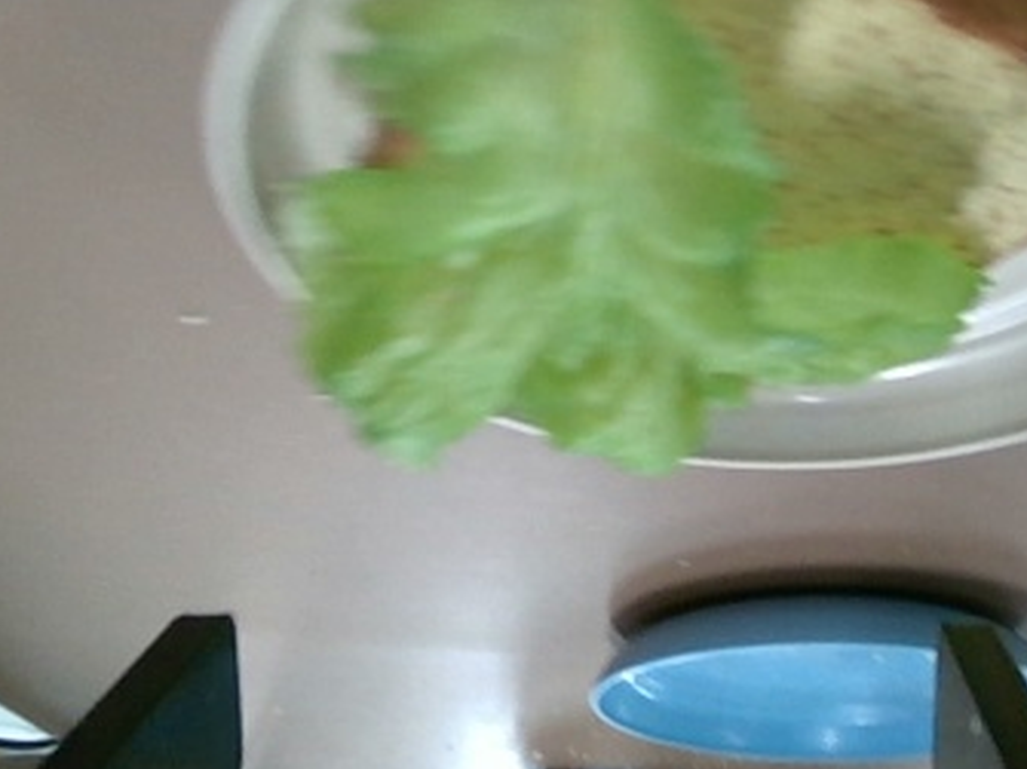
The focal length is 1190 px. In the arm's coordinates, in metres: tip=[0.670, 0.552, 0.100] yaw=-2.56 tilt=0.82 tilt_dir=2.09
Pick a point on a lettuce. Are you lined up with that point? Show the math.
Lettuce: pixel (559, 271)
Where the gripper would land, going straight down: (632, 315)
Offset right in the image ~ -0.014 m
Offset up in the image ~ 0.003 m
Image right, in the arm's axes = (cos(yaw), sin(yaw)) = (cos(-2.56), sin(-2.56)) = (-0.836, -0.549)
Image up, in the arm's axes = (-sin(yaw), cos(yaw)) = (0.549, -0.836)
Move = offset right * image right + offset up * image up = -0.014 * (-0.836, -0.549) + 0.003 * (0.549, -0.836) = (0.013, 0.005) m
Target = tip + move = (0.670, 0.552) + (0.013, 0.005) = (0.683, 0.557) m
Distance to move = sqrt(0.013**2 + 0.005**2) = 0.014 m
Lined up (within 0.02 m)? 0.014 < 0.02, so yes
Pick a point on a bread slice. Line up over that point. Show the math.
Bread slice: pixel (933, 96)
Where the gripper would land, going straight down: (632, 315)
Offset right in the image ~ 0.045 m
Offset up in the image ~ 0.030 m
Image right, in the arm's axes = (cos(yaw), sin(yaw)) = (cos(-2.56), sin(-2.56)) = (-0.836, -0.549)
Image up, in the arm's axes = (-sin(yaw), cos(yaw)) = (0.549, -0.836)
Move = offset right * image right + offset up * image up = 0.045 * (-0.836, -0.549) + 0.030 * (0.549, -0.836) = (-0.021, -0.050) m
Target = tip + move = (0.670, 0.552) + (-0.021, -0.050) = (0.649, 0.502) m
Distance to move = sqrt((-0.021)**2 + (-0.050)**2) = 0.054 m
Lined up before moving (within 0.02 m)? 0.054 >= 0.02, so no
